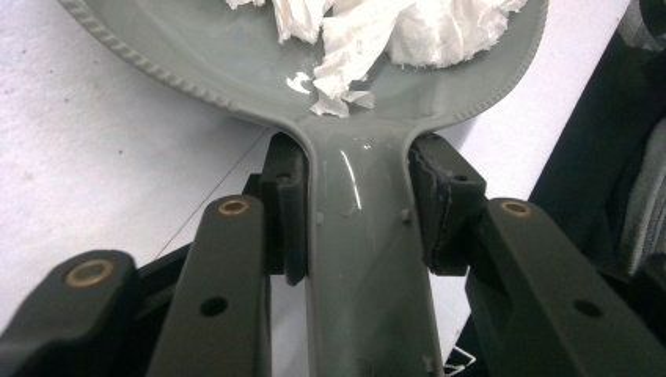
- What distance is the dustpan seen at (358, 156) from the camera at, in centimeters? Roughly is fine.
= 10
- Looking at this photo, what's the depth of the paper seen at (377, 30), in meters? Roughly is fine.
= 0.12
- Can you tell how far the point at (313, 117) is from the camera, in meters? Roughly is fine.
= 0.11
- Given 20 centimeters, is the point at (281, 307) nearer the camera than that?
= yes
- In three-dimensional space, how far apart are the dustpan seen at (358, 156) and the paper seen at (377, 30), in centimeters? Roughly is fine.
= 5
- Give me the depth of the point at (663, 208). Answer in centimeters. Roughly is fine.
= 23
